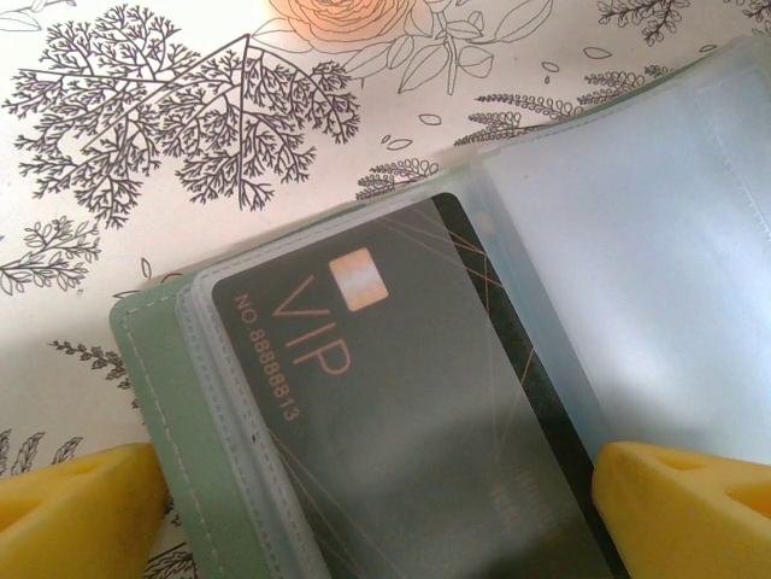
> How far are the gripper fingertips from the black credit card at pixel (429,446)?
About 0.9 centimetres.
